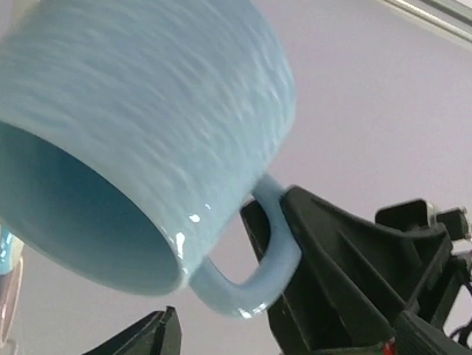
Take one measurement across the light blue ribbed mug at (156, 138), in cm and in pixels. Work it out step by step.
True span ≈ 13.4 cm
Opposite edges: (21, 20), (297, 261)
Span in pixels = √((297 − 21)² + (261 − 20)²) = 366 px
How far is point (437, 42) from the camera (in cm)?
64.3
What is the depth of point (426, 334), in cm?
11.4
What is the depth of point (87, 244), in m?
0.194
